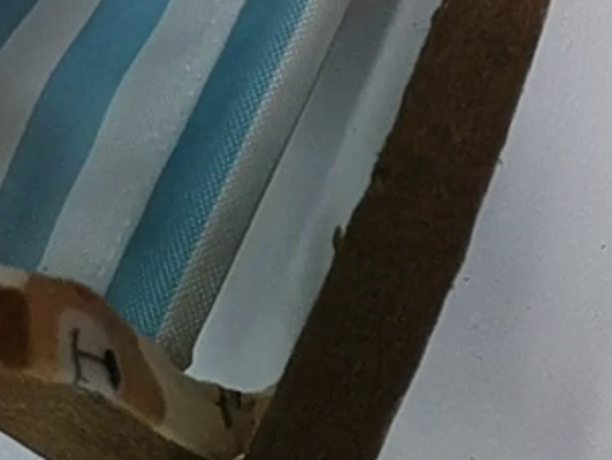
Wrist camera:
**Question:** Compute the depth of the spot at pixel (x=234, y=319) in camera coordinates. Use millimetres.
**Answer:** 223

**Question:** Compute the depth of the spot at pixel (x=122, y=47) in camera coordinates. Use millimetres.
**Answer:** 150

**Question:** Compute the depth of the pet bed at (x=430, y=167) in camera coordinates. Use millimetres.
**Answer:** 79

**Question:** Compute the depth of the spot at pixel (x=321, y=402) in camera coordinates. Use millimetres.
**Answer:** 76

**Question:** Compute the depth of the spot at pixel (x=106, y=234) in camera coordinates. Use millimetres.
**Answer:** 140

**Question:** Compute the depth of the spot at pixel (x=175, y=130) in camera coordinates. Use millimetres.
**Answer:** 142

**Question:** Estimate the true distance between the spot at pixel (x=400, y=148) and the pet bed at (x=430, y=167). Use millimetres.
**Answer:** 4

